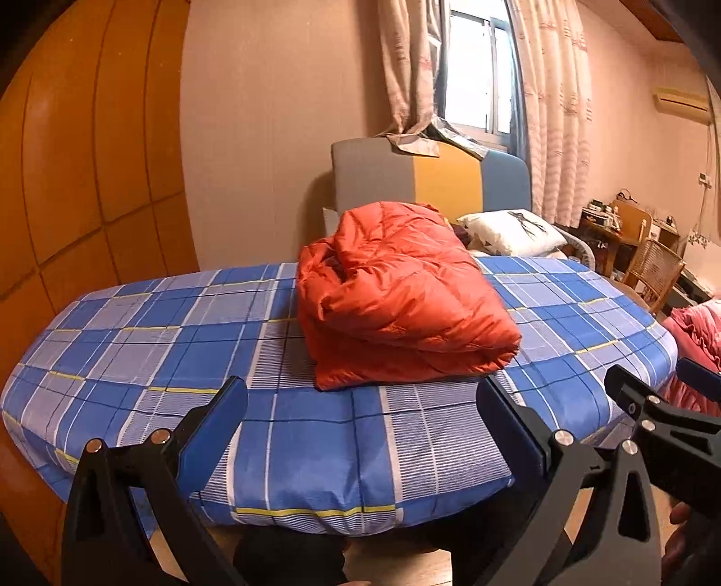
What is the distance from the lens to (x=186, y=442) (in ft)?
0.207

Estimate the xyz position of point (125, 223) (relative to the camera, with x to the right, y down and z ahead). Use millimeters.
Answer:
(-994, -338, 838)

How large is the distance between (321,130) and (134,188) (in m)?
1.009

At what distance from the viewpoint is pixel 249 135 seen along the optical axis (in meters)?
1.262

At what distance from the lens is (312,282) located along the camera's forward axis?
37.3 centimetres

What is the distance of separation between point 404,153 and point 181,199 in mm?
1253

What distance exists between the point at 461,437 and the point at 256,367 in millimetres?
281

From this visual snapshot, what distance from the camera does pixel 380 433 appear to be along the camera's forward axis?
0.924 feet

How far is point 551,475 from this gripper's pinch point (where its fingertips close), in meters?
0.096

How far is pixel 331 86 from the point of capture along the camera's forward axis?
1174mm

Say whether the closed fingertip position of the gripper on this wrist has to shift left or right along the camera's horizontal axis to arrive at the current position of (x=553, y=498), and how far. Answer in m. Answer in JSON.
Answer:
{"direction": "right", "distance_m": 0.047}

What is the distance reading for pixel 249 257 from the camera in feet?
5.364

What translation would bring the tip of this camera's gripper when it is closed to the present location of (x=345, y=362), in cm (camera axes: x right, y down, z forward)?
(-1.7, 3.9, 21.1)

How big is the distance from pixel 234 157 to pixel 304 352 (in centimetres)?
142.9

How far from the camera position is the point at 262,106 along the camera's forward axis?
1.185 meters

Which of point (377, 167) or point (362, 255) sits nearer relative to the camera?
point (362, 255)

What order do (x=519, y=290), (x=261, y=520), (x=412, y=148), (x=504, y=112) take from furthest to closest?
(x=504, y=112), (x=412, y=148), (x=519, y=290), (x=261, y=520)

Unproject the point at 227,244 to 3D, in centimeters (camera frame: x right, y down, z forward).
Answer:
(-81.7, -36.8, 157.3)

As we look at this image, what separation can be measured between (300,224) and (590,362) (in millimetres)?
1535

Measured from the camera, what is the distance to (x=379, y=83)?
1183 millimetres

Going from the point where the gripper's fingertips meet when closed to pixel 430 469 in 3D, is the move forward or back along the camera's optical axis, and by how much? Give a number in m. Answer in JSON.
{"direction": "forward", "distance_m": 0.110}

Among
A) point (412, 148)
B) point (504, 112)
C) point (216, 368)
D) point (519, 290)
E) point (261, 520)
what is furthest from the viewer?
point (504, 112)

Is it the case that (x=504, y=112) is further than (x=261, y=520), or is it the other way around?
(x=504, y=112)

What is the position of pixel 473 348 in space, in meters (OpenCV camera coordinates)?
(0.133, 0.052, 0.305)

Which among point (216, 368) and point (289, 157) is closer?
point (216, 368)

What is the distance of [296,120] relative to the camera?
1260mm

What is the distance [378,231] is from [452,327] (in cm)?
19.7
